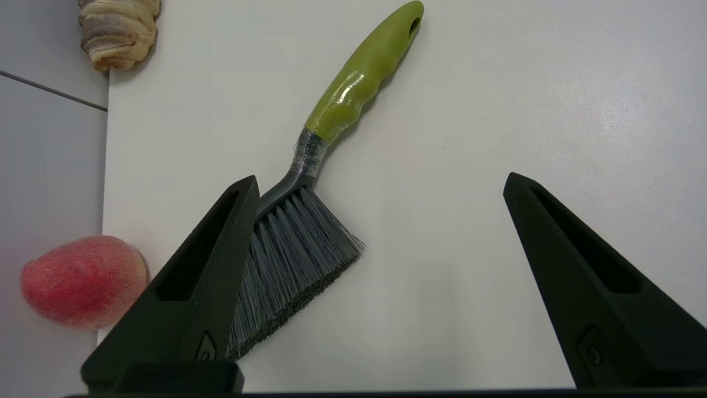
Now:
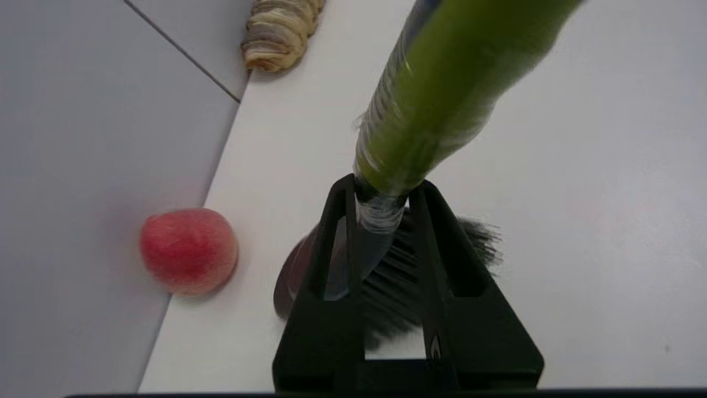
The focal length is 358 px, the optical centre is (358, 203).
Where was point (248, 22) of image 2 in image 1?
[80, 18]
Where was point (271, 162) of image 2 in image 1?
[157, 165]
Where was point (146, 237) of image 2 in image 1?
[27, 286]
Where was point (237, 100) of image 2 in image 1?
[104, 109]
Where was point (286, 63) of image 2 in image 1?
[138, 55]
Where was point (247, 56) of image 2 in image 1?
[91, 58]
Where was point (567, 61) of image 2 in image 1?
out of view
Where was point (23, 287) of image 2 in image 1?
out of view
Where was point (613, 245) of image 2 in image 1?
[492, 162]
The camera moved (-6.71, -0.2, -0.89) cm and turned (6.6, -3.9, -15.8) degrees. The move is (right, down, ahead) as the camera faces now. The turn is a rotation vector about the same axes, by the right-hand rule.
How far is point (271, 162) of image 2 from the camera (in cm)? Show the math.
Same point in image 1: (157, 165)
Lens distortion: small
Without the rotation = (157, 165) rotated by (-6.6, 3.9, 15.8) degrees = (201, 159)
Disparity in x = 201 - 271 = -70 px
Pixels from centre = 201 - 358 = -157 px
Depth = (focal length · move right - pixels from centre · move ahead) / disparity = (358 · (-6.71) - (-157) · (-0.89)) / (-70) = (-2402.18 - 139.73) / (-70) = -2541.91 / (-70) = 36.3 cm
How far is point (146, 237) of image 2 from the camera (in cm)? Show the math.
Same point in image 1: (27, 286)
Lens distortion: small
Without the rotation = (27, 286) rotated by (-6.6, 3.9, 15.8) degrees = (49, 236)
Disparity in x = 49 - 146 = -97 px
Pixels from centre = 49 - 358 = -309 px
Depth = (focal length · move right - pixels from centre · move ahead) / disparity = (358 · (-6.71) - (-309) · (-0.89)) / (-97) = (-2402.18 - 275.01) / (-97) = -2677.19 / (-97) = 27.6 cm
